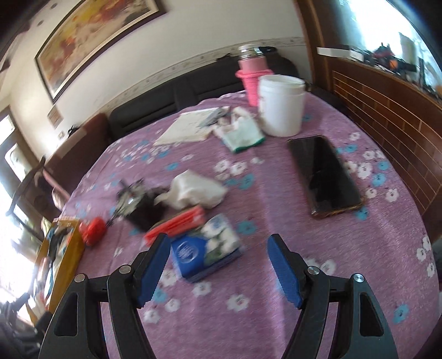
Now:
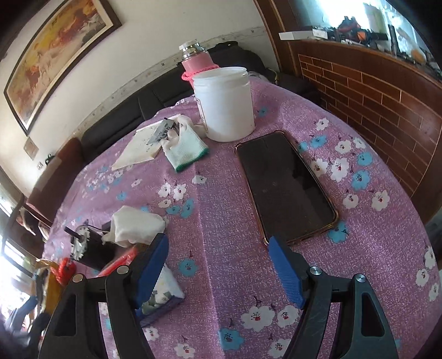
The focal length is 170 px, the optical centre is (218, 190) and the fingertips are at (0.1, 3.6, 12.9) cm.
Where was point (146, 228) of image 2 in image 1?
[212, 191]
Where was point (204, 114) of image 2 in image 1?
[264, 110]
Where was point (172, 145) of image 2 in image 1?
[229, 130]
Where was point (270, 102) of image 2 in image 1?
[315, 111]
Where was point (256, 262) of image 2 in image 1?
[306, 225]
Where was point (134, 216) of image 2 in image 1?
[201, 179]
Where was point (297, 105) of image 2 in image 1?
[337, 118]
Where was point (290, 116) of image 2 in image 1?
[330, 125]
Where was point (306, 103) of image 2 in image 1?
[344, 118]
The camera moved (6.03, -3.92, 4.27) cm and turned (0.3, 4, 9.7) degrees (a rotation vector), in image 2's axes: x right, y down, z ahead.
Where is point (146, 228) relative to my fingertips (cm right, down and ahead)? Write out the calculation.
Match in image 1: (212, 191)
Lens distortion: too large to triangulate
Estimated depth ≈ 18.3 cm
Right of the camera ≈ -8.5 cm
Down from the camera ≈ 4.5 cm
Offset = (right, down, depth) - fingertips = (-8.5, 4.5, 18.3) - (0.1, 3.6, 12.9) = (-8.6, 0.9, 5.4) cm
Would the fingertips close on that exact spot? no
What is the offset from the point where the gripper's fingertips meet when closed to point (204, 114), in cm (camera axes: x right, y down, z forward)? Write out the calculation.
Match in image 1: (264, 110)
Lens distortion: too large to triangulate
Estimated depth ≈ 23.4 cm
Right of the camera ≈ -2.2 cm
Down from the camera ≈ -11.3 cm
Offset = (right, down, depth) - fingertips = (-2.2, -11.3, 23.4) - (0.1, 3.6, 12.9) = (-2.3, -14.9, 10.5) cm
Would the fingertips close on that exact spot? no
